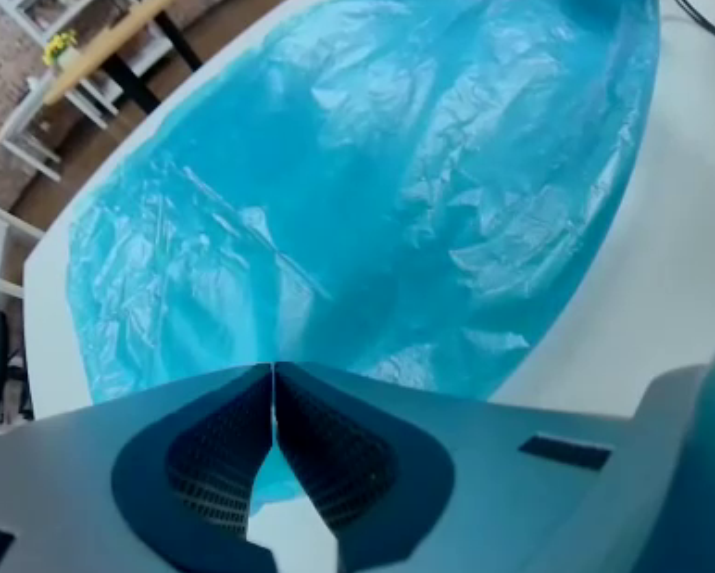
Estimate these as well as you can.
please estimate depth for point (371, 362)
12.0 cm
Using depth, how far is point (378, 71) from point (252, 0)?
338.1 cm
Point (351, 2) — depth?
18.1 cm
